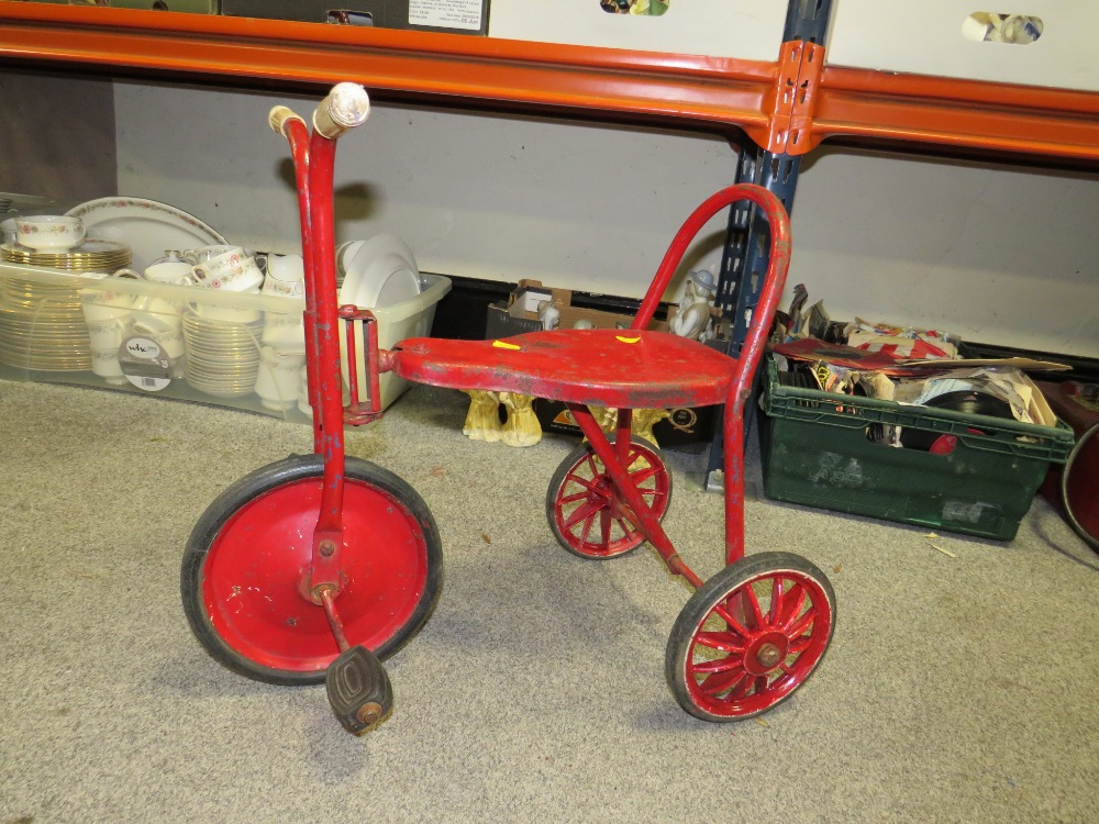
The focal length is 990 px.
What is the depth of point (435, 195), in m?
1.782
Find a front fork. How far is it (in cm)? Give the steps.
Pixel: (322, 316)
Endpoints: (322, 101), (326, 607)
Apparent size = √((326 - 322)² + (607 - 101)²) = 506 px
True size ≈ 47.2 cm
Depth = focal length · true size / apparent size = 990 · 47.2 / 506 = 92.3 cm
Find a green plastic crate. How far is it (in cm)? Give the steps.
Pixel: (896, 475)
Endpoints: (762, 440), (1041, 481)
Apparent size = √((1041 - 762)² + (481 - 440)²) = 282 px
True size ≈ 39.1 cm
Depth = focal length · true size / apparent size = 990 · 39.1 / 282 = 137.3 cm
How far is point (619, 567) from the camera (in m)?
1.248
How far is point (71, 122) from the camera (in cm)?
175.9
